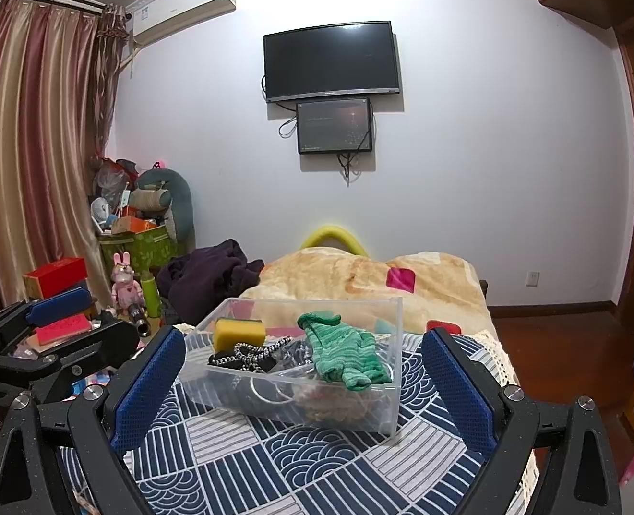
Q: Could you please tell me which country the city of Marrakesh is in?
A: Marrakesh is in Morocco.
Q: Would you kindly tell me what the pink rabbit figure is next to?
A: The pink rabbit figure is next to a green bottle-like object.
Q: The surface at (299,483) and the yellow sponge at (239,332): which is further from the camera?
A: the yellow sponge at (239,332)
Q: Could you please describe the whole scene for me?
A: This is an indoor room with a clear plastic bin of assorted items standing on a blue and white patterned cloth, between the robot's gripper fingers. Behind it are a beige blanket and a dark bundled garment, with striped curtains and a cluttered pile of belongings to the left. Two dark screens hang on the pale wall at the back, and an air conditioner is partly visible at the top left.
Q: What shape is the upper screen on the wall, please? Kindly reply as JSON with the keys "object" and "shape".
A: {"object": "upper wall screen", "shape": "rectangular"}
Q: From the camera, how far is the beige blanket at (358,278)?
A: 85 centimetres
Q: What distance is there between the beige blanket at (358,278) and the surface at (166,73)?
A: 191 centimetres
